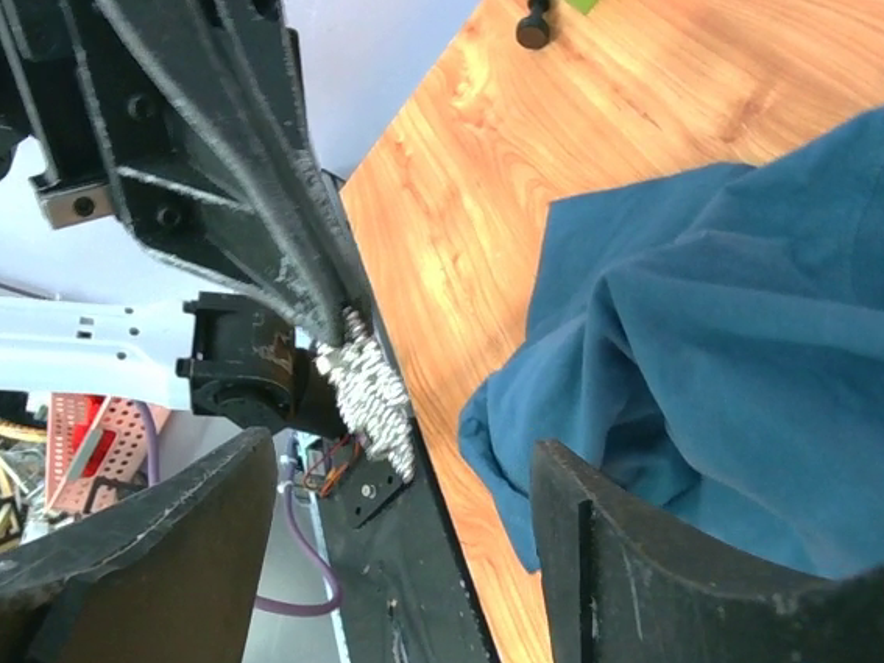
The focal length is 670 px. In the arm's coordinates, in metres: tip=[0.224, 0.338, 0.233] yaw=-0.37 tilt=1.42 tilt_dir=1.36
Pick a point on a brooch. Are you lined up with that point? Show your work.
Brooch: at (371, 401)
Where the gripper would land if lowered vertically: (781, 566)
Error right in the picture ≈ -0.007 m
Error up in the picture ≈ 0.011 m
Picture right, in the arm's axes = (cos(yaw), sin(yaw)) = (cos(-0.37), sin(-0.37)) = (0.932, -0.362)
Picture up, in the arm's axes = (-sin(yaw), cos(yaw)) = (0.362, 0.932)
Move = error right × picture right + error up × picture up = -0.007 × (0.932, -0.362) + 0.011 × (0.362, 0.932) = (-0.003, 0.013) m
New position = tip + move = (0.224, 0.338) + (-0.003, 0.013) = (0.221, 0.351) m
Length of the move = √((-0.003)² + 0.013²) = 0.013 m
Lined up (within 0.02 m)? 0.013 < 0.02, so yes
